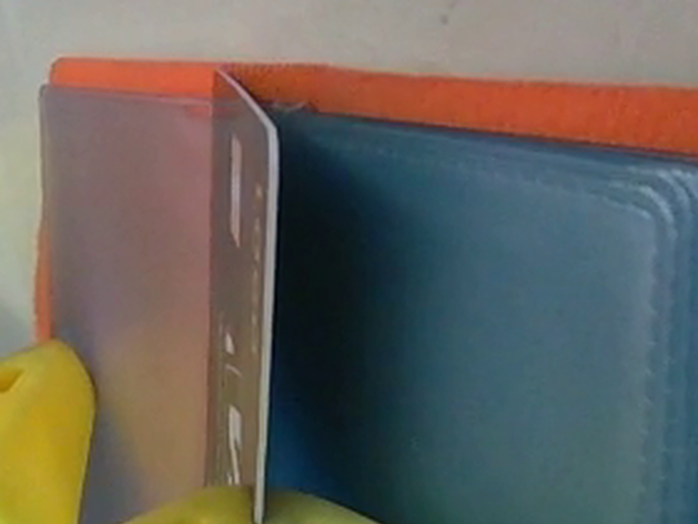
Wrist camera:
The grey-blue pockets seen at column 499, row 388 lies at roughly 0.089 meters from the camera.
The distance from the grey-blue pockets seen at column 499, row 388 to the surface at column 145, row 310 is 0.073 meters.
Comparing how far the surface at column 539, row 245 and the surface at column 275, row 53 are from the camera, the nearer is the surface at column 539, row 245.
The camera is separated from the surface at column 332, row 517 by 0.086 meters.
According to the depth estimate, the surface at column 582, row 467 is 0.083 meters from the camera.
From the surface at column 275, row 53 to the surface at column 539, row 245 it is 0.051 meters.
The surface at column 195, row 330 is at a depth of 0.135 meters.
